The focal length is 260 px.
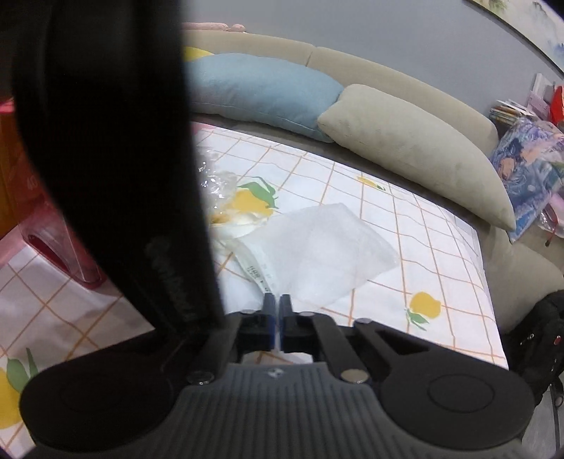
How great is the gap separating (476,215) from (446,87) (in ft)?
3.23

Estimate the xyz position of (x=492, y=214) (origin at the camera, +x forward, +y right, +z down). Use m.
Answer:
(0.387, 0.419, -0.045)

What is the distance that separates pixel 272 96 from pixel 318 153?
143 mm

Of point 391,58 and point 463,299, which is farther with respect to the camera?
point 391,58

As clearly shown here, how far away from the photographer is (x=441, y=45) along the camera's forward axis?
84.5 cm

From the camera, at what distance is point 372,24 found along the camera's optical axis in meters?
0.91

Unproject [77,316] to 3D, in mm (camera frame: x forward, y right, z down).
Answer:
(124, -125, 49)

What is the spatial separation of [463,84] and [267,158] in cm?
128.3

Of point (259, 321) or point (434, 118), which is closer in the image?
point (259, 321)

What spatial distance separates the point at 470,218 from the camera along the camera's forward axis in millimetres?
430

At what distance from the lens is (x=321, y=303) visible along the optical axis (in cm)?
18.3

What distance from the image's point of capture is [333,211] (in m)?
0.28

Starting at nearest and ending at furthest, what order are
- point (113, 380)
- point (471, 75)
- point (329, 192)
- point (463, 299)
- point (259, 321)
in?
point (113, 380) < point (259, 321) < point (463, 299) < point (329, 192) < point (471, 75)

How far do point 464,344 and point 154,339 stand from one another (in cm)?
22.6

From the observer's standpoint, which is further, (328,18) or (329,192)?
(328,18)

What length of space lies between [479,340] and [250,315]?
0.21m

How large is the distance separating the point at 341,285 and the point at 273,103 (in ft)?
1.29

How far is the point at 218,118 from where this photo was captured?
52.2 cm

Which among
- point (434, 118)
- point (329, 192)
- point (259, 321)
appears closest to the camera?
point (259, 321)

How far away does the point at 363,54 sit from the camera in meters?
1.01

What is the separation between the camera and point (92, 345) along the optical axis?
4.49 inches

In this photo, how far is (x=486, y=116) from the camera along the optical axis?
946 mm

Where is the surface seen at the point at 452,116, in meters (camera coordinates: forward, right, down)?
(0.886, 0.772, -0.535)
